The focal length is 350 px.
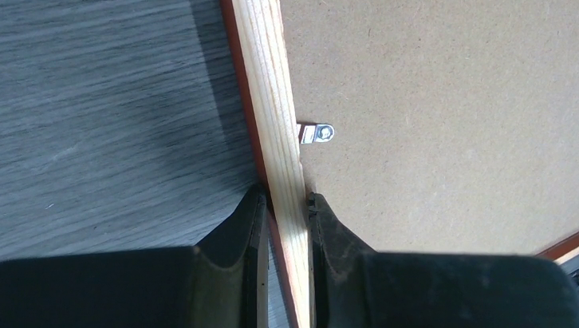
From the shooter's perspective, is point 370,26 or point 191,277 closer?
point 191,277

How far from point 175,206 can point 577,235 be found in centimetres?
36.4

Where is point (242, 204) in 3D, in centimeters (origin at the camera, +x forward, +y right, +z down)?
(12.2, -1.6, 1.4)

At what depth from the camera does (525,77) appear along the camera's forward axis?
179 millimetres

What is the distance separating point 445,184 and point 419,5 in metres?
0.102

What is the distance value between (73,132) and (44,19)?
1.35 inches

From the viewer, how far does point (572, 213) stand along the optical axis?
11.23 inches

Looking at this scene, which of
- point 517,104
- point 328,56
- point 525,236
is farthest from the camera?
point 525,236

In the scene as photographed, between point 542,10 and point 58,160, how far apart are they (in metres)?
0.218

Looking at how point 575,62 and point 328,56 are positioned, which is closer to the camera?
point 328,56

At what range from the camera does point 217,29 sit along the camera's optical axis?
11.3 centimetres

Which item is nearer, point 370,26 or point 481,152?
point 370,26

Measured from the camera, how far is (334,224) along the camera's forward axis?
0.338 ft

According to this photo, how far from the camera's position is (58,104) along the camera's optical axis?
4.17 inches

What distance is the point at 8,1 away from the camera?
90mm

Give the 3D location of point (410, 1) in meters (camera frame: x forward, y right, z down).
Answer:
(0.131, 0.047, -0.064)

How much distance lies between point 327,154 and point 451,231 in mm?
121

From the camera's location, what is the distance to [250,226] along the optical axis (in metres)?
0.102

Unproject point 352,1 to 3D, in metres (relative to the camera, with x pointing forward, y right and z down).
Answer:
(0.123, 0.023, -0.059)

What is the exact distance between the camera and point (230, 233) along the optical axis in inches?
3.79

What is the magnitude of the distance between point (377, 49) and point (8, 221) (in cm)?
14.7

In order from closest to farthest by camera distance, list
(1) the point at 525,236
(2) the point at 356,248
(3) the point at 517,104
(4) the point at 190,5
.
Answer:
(2) the point at 356,248 → (4) the point at 190,5 → (3) the point at 517,104 → (1) the point at 525,236

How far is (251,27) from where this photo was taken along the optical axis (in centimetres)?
11.0
